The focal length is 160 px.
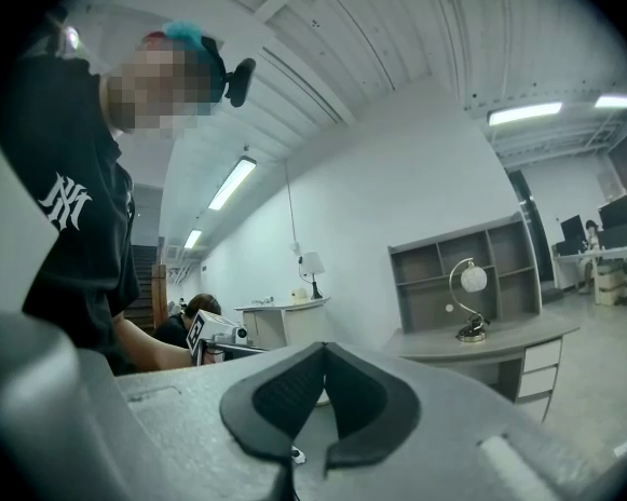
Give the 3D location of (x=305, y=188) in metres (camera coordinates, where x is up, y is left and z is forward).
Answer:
(0.702, 0.090, 1.796)

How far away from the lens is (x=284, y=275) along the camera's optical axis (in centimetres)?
189.1

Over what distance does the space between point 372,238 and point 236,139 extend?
189.8 cm

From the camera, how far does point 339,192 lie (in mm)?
1500

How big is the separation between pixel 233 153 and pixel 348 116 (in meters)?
1.448

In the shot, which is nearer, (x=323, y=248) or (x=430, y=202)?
(x=430, y=202)

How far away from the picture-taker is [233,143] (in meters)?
1.703

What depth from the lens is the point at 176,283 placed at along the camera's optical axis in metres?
4.936

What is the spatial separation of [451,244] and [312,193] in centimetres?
137.8

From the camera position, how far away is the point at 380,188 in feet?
4.076

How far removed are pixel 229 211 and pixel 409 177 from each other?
312.1 cm

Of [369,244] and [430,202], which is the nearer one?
[430,202]

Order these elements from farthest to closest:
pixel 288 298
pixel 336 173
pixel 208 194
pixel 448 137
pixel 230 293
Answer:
pixel 230 293
pixel 208 194
pixel 288 298
pixel 336 173
pixel 448 137

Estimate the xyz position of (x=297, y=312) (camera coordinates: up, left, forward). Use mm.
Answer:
(-417, 113, 1055)

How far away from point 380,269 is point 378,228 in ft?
1.072

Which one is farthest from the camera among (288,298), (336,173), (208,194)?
(208,194)

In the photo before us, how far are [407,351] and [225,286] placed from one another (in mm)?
3260

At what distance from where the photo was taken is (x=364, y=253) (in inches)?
50.91

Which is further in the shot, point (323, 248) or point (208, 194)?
point (208, 194)

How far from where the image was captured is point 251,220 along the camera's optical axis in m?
2.496

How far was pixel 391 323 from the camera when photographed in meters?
1.086

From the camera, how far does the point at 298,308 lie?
1038mm

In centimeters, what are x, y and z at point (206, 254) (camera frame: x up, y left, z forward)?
(-7.5, 283.2, 395.5)
